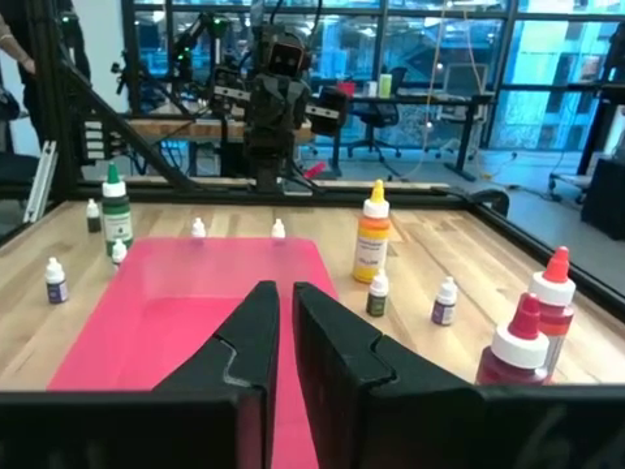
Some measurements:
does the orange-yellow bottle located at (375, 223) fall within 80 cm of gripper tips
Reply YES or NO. YES.
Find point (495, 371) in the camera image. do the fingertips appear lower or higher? Higher.
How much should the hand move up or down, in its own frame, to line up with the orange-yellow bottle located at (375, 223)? Down: 9.9 cm.
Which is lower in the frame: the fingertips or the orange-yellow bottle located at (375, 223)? The fingertips.
